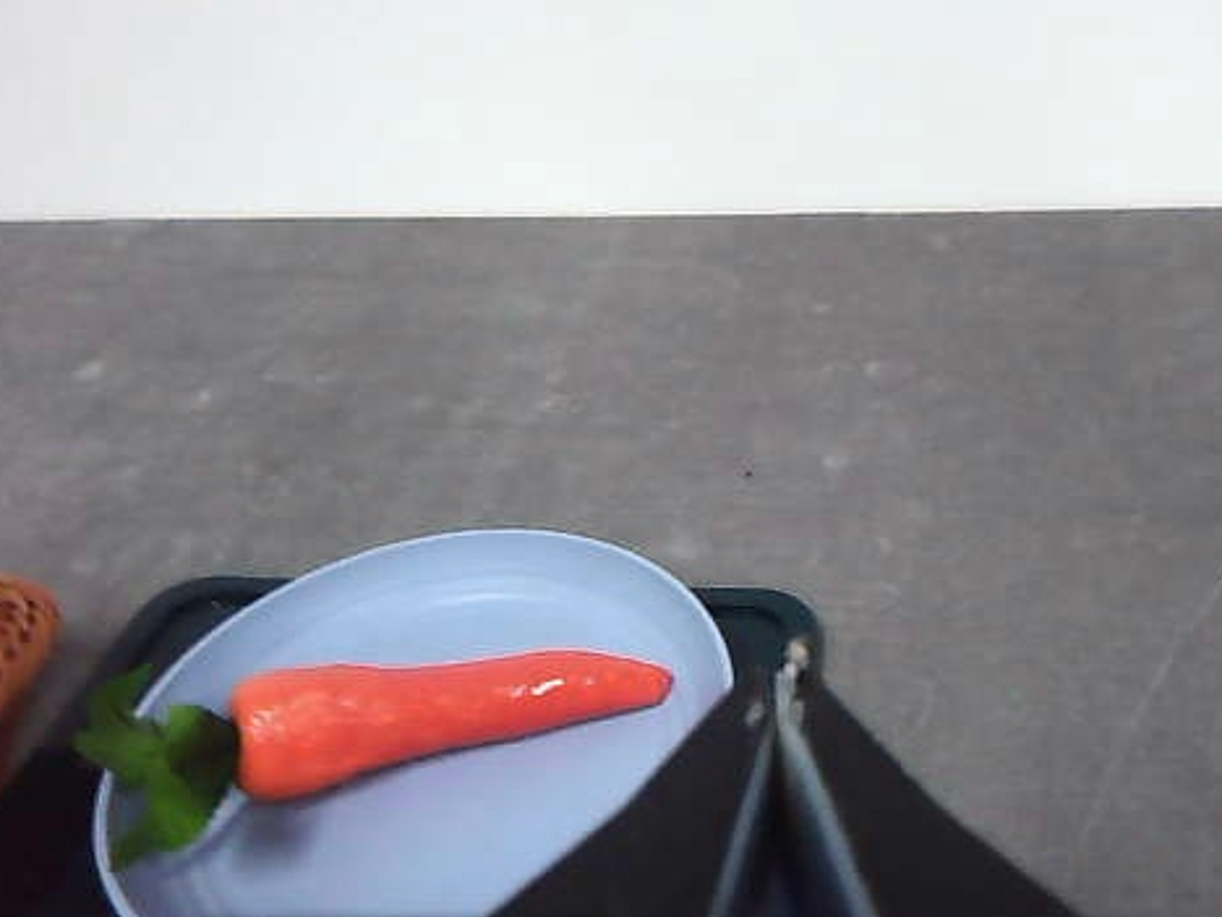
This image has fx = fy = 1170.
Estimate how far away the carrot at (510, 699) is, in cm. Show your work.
Real size ≈ 13.7 cm
Edge pixels: (237, 742), (671, 675)
Size in pixels = √((671 − 237)² + (742 − 675)²) = 439 px
Depth = focal length × real size ÷ size in pixels = 1170 × 13.7 ÷ 439 = 36.5 cm
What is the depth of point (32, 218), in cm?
80.8
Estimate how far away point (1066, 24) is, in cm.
69.5
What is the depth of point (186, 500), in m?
0.535
